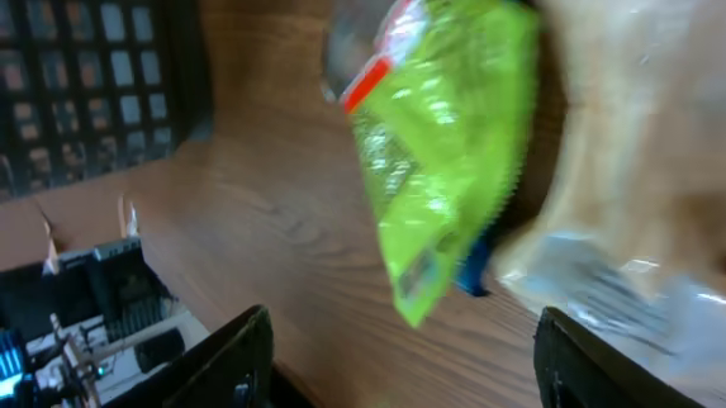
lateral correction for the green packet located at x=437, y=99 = Right
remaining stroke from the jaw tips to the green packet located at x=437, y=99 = 2.8 inches
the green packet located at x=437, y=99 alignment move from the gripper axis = 0.5 inches to the right and 1.4 inches up
